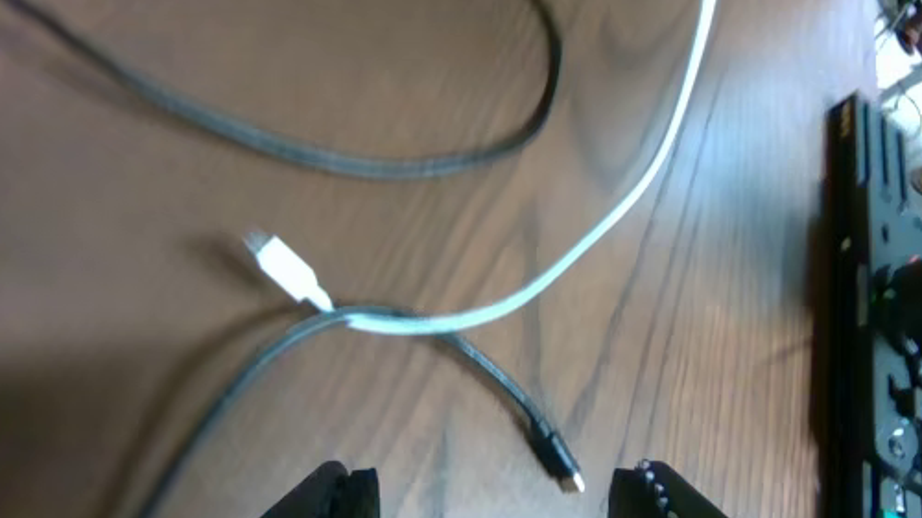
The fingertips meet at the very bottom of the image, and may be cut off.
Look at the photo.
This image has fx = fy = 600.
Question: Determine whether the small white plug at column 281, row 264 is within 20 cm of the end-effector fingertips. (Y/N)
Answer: Y

